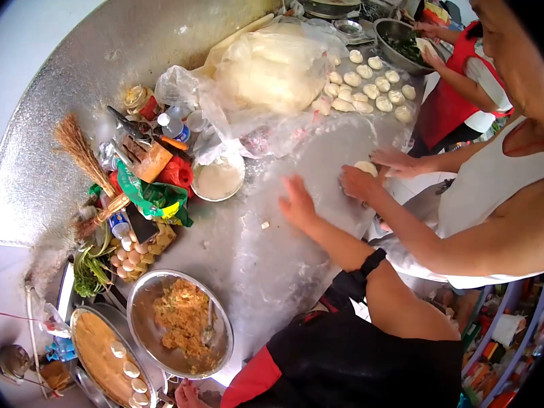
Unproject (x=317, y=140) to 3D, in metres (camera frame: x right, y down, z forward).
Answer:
(0.153, -0.211, 0.663)

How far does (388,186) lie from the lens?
58.81 inches

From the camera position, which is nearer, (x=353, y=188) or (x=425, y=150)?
(x=353, y=188)

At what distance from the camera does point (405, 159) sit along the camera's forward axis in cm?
53.8

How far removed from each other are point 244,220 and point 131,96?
20.97 inches

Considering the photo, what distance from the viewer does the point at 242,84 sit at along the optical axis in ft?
2.09

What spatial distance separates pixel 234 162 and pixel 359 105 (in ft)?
1.63

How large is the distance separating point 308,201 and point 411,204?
22.77 inches

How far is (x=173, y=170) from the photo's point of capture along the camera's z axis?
0.51 meters

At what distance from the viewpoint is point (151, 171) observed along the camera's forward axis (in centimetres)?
46.9

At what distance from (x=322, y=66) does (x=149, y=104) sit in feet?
2.21

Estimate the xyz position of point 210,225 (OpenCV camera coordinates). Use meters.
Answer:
(-0.192, 0.066, 0.632)

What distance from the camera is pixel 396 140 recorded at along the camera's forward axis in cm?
61.9

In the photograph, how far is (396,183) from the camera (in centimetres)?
139.6

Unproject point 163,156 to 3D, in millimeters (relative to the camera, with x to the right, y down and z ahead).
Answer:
(-278, -125, 479)

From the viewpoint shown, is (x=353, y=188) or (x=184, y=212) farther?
(x=184, y=212)

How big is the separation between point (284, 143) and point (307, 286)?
446 mm

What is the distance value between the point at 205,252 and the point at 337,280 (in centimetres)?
41.2

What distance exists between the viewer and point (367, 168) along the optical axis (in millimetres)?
623

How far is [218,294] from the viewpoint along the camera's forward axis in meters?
0.59
